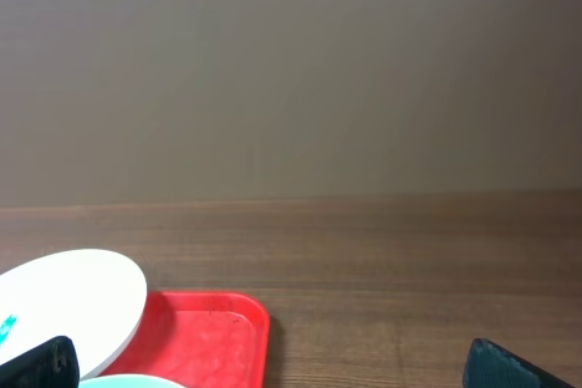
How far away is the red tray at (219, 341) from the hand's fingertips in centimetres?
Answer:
27.7
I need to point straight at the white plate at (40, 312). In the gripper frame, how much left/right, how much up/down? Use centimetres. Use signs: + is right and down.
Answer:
(-22.9, 18.6)
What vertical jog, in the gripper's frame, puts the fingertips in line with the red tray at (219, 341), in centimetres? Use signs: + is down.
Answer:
18.3
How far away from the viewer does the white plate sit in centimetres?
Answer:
39.5
